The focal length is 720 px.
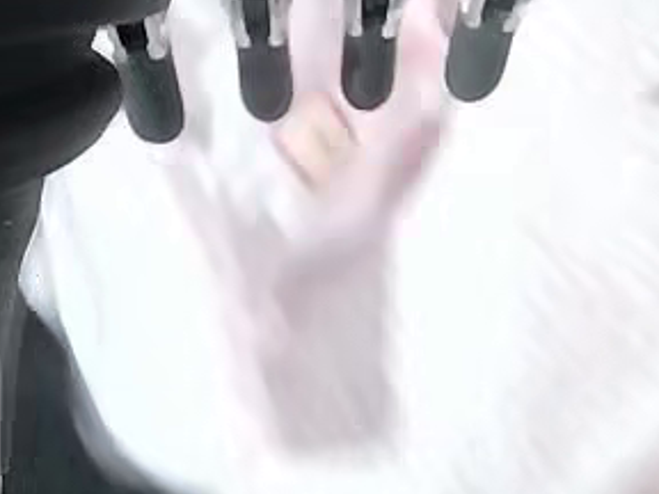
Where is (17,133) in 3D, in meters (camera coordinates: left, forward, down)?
(0.025, 0.057, -0.009)

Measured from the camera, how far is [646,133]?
0.786 ft

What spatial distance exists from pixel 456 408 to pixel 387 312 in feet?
0.138

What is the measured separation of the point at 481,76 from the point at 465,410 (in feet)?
0.461

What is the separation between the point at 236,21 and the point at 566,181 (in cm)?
14.1

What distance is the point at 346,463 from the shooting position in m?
0.268

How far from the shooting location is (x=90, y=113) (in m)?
0.064

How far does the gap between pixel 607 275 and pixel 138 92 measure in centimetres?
16.8

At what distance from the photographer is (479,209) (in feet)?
0.815

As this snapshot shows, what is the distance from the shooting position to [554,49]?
237mm

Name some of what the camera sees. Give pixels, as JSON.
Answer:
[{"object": "white cloth", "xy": [319, 257]}]

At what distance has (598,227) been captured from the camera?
0.804 ft

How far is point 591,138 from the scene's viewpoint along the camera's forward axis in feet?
0.798

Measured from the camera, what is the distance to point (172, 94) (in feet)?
0.520

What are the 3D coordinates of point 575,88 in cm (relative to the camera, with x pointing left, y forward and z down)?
(-8.1, 24.3, -5.3)
